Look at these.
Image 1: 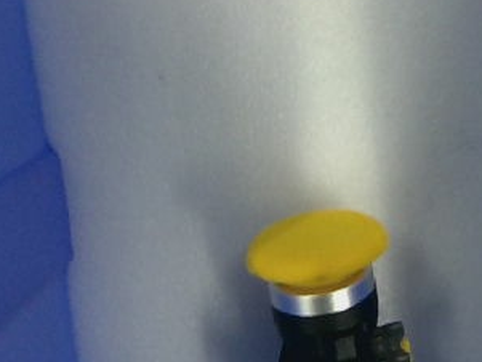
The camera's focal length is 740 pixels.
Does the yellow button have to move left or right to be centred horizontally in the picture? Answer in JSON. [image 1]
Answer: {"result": "left"}
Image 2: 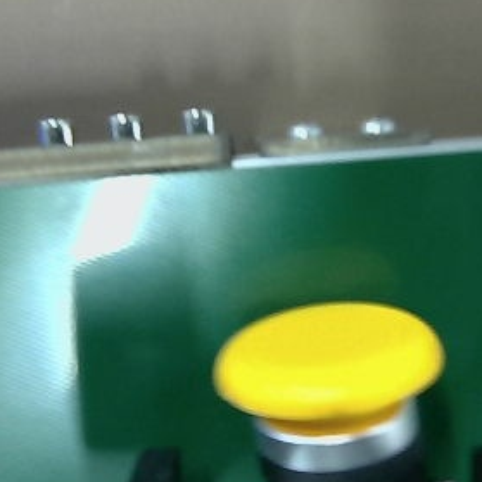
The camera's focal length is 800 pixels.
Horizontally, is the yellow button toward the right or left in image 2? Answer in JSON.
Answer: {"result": "right"}
